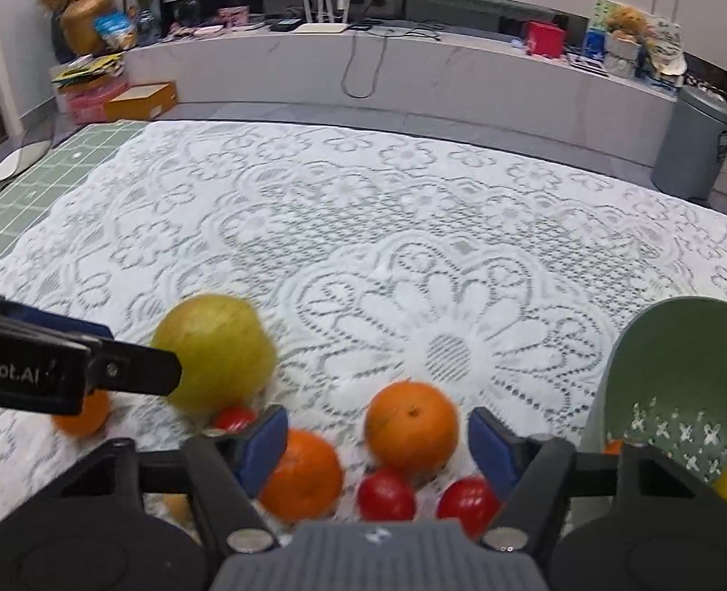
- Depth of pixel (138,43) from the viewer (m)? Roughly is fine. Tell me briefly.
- Roughly 1.7 m.
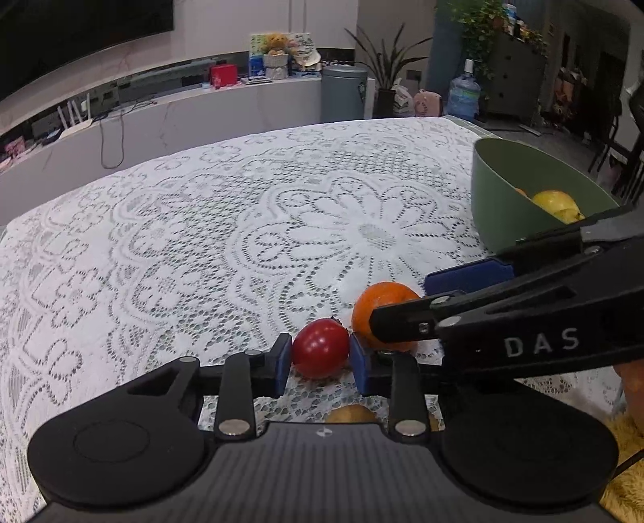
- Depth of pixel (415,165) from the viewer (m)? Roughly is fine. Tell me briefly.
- Roughly 0.4 m.
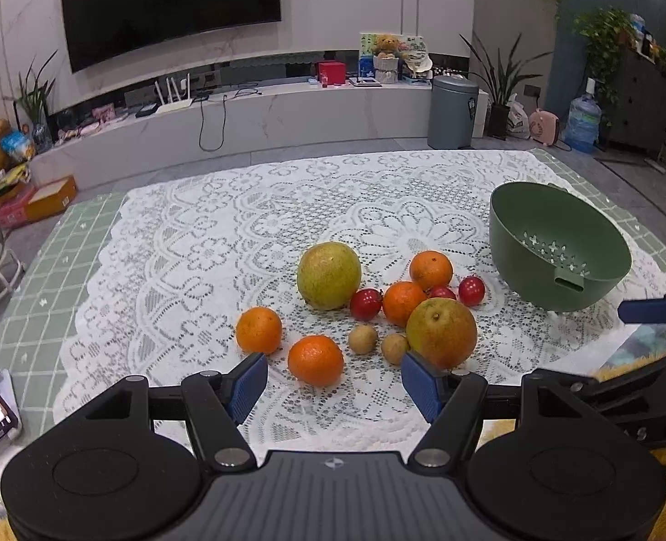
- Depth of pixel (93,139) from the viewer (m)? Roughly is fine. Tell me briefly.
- Roughly 1.4 m.
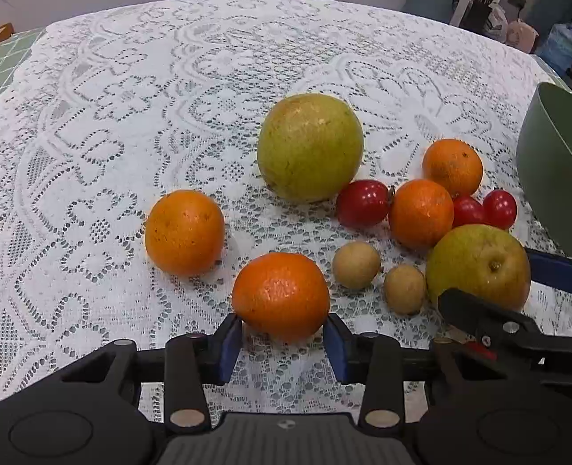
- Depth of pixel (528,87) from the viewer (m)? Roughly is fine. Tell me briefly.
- Roughly 0.4 m.
